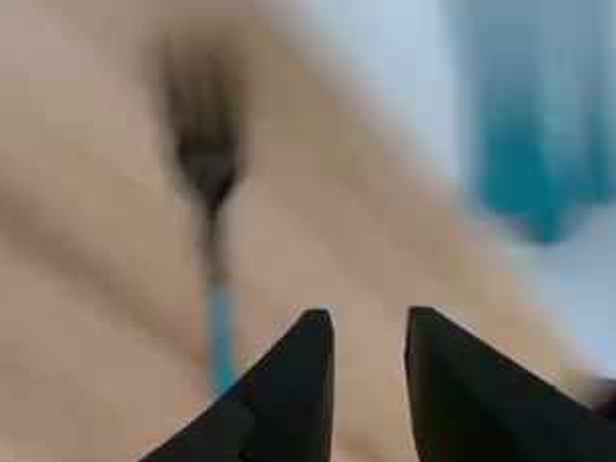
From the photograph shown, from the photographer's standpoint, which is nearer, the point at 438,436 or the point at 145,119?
the point at 438,436

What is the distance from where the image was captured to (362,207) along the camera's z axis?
0.795ft

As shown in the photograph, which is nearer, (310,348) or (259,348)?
(310,348)

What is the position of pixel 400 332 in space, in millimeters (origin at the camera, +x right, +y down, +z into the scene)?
(37, 41, 262)

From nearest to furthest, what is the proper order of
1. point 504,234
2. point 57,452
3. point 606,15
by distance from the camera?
point 606,15, point 504,234, point 57,452

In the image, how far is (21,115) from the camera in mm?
224

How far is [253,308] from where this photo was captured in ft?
0.834

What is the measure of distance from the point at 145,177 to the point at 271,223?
49mm

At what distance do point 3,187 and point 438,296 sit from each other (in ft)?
0.549

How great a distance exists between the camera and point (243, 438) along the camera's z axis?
0.208 feet

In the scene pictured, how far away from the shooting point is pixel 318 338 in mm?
91

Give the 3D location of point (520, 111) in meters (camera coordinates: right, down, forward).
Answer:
(0.075, -0.042, 0.227)

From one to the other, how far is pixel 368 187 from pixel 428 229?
0.029m

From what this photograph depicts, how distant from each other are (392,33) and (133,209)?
0.111 meters

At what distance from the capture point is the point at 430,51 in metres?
0.219

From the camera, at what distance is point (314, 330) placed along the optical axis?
93 millimetres

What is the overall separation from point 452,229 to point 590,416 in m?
0.182

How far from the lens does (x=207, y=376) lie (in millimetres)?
264

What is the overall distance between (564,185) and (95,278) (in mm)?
178

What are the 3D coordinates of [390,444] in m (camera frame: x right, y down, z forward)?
(0.036, 0.092, 0.280)

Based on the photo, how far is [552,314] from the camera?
10.35 inches

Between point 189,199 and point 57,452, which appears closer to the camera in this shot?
point 189,199

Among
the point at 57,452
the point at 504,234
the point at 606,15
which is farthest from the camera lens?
the point at 57,452
